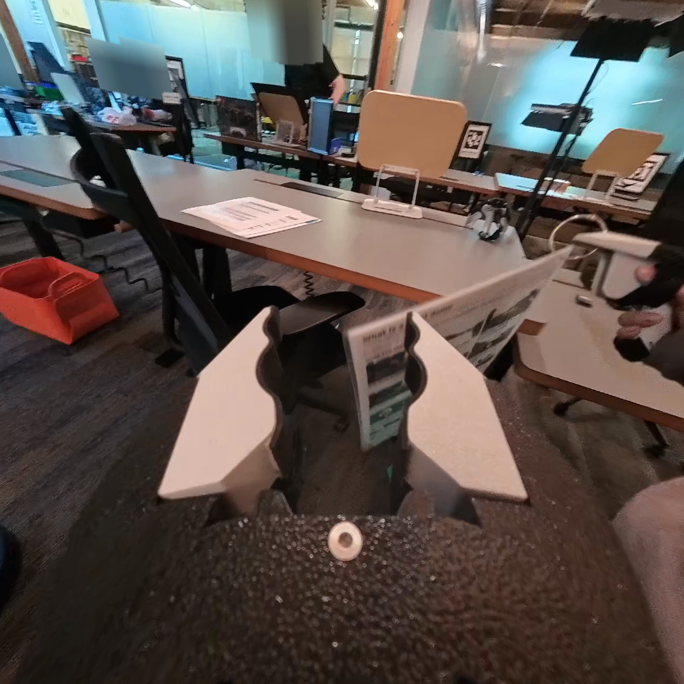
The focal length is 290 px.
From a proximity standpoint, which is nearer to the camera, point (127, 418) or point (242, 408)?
point (242, 408)

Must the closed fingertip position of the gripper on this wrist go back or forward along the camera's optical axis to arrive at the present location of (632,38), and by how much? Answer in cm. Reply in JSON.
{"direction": "forward", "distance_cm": 60.1}

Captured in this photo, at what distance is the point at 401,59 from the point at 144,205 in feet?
14.511

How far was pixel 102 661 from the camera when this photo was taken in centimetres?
3.8

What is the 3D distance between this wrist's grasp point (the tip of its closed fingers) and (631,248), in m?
0.329

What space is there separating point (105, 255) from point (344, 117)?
2.477 meters

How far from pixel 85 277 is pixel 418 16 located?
13.851ft

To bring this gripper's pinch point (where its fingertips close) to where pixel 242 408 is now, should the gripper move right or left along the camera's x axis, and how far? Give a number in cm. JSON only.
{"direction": "left", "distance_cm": 2.8}

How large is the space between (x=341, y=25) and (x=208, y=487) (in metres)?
5.319

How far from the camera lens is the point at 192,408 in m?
0.080

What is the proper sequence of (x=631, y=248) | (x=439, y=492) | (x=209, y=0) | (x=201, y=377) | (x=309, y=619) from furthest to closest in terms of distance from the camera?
(x=209, y=0) → (x=631, y=248) → (x=201, y=377) → (x=439, y=492) → (x=309, y=619)

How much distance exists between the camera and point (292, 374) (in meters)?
0.738

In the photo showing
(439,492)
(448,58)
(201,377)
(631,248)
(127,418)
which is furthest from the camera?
(448,58)

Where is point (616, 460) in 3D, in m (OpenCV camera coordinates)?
(1.235, 0.534, 1.291)

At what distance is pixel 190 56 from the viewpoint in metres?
4.171

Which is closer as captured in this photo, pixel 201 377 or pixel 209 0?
pixel 201 377

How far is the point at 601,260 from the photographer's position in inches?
12.72

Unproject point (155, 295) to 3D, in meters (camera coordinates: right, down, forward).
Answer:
(-1.203, -0.300, 1.854)

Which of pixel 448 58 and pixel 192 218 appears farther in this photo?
pixel 448 58

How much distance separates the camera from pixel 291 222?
841 millimetres

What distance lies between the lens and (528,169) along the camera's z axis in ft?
12.350

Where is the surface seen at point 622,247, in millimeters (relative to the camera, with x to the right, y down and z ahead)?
(285, -96, 292)

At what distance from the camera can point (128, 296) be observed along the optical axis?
1807 mm

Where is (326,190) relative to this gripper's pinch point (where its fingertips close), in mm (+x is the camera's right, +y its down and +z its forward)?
(-68, -636, 1077)

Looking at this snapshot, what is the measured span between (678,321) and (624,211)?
2.177 m

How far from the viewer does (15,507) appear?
2.913ft

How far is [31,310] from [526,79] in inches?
191.37
